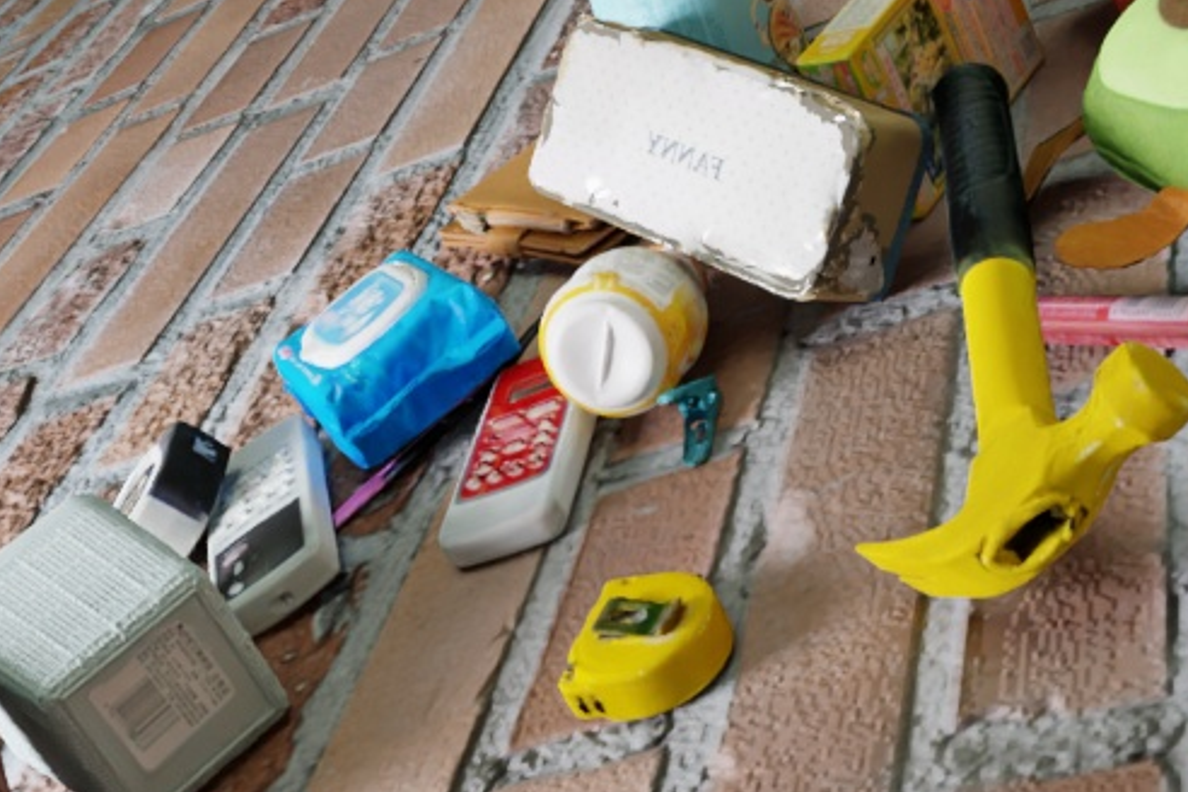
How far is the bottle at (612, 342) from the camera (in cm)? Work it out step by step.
Edge pixels: (622, 246), (622, 418)
Actual span across the line of sight ≈ 7.3 cm
Span in pixels = 418 - 246 = 172 px
Focal length ≈ 2220 px
Depth = focal length × actual span / span in pixels = 2220 × 7.3 / 172 = 94.2 cm
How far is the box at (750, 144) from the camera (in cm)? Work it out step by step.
Edge pixels: (551, 93), (906, 223)
Actual span across the line of sight ≈ 16.2 cm
Span in pixels = √((906 - 551)² + (223 - 93)²) = 378 px
Depth = focal length × actual span / span in pixels = 2220 × 16.2 / 378 = 95.1 cm
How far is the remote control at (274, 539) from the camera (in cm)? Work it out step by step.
Edge pixels: (257, 435), (283, 620)
Actual span across the line of sight ≈ 8.3 cm
Span in pixels = √((283 - 257)² + (620 - 435)²) = 187 px
Depth = focal length × actual span / span in pixels = 2220 × 8.3 / 187 = 98.5 cm
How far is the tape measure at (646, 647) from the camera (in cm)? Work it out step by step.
Edge pixels: (570, 647), (733, 647)
Actual span across the line of sight ≈ 5.6 cm
Span in pixels = 733 - 570 = 163 px
Depth = focal length × actual span / span in pixels = 2220 × 5.6 / 163 = 76.3 cm
